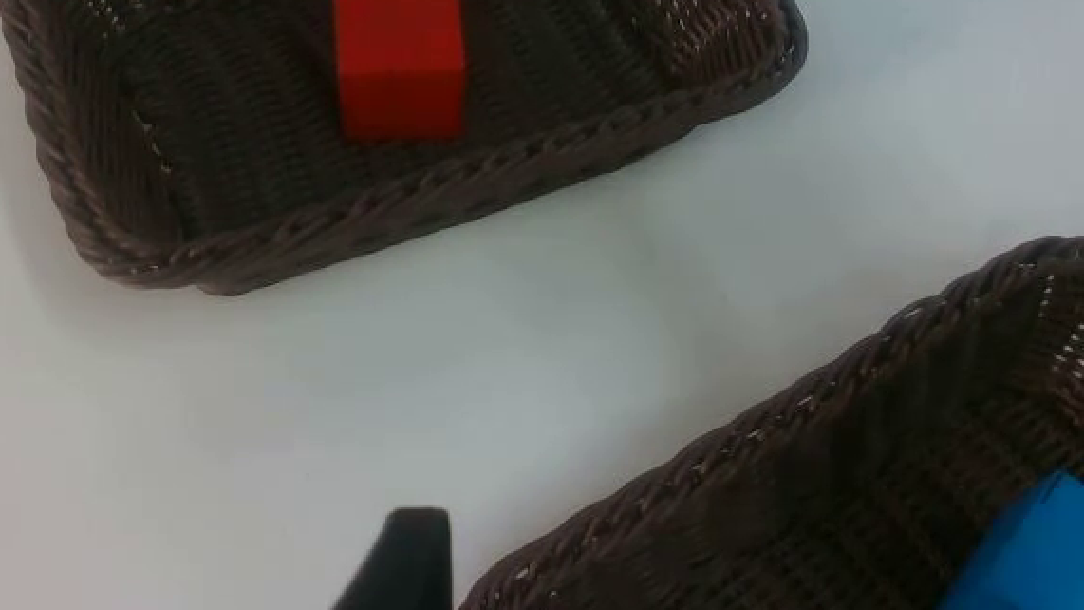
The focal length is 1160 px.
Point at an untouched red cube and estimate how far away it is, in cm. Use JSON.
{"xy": [397, 16], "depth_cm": 45.7}
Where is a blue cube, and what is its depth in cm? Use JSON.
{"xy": [1014, 605], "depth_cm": 36.6}
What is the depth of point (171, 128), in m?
0.49
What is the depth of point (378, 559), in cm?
12.3
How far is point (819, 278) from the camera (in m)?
0.49
